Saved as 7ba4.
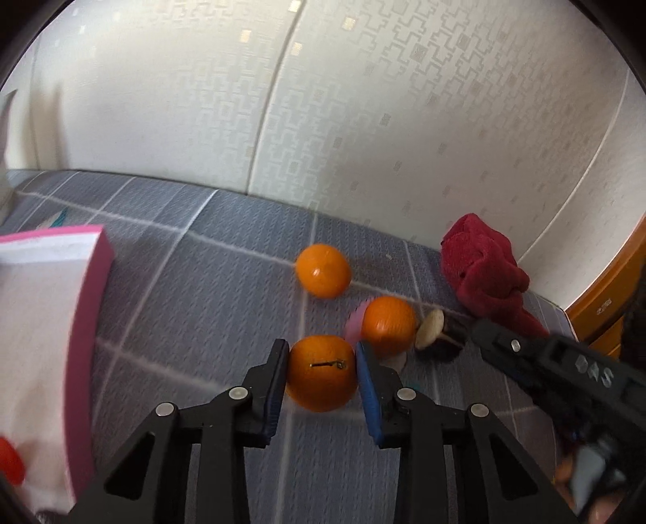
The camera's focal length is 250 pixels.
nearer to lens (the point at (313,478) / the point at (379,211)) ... The point at (313,478)
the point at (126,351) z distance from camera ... 106 mm
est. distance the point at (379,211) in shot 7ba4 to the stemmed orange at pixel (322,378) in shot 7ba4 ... 205 mm
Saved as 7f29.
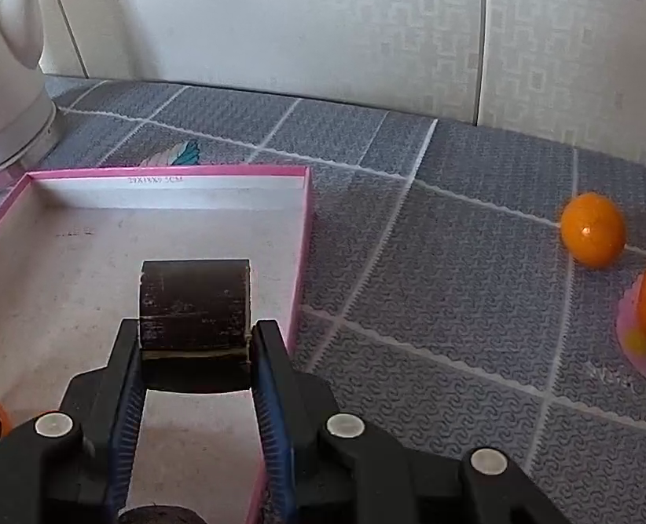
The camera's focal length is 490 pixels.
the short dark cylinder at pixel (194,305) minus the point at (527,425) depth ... -76 mm
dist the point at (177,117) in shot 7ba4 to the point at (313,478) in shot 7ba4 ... 304 mm
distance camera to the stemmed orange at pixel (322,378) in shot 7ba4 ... 103 mm
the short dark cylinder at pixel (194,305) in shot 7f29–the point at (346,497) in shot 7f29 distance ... 58 mm
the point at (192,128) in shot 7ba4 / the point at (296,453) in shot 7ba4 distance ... 274 mm
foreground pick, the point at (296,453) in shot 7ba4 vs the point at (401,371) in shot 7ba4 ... The point at (296,453) in shot 7ba4
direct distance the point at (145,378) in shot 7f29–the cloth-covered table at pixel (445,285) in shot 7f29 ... 165 mm
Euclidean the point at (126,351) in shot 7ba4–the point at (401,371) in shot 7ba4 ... 178 mm
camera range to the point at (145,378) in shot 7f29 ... 109 mm
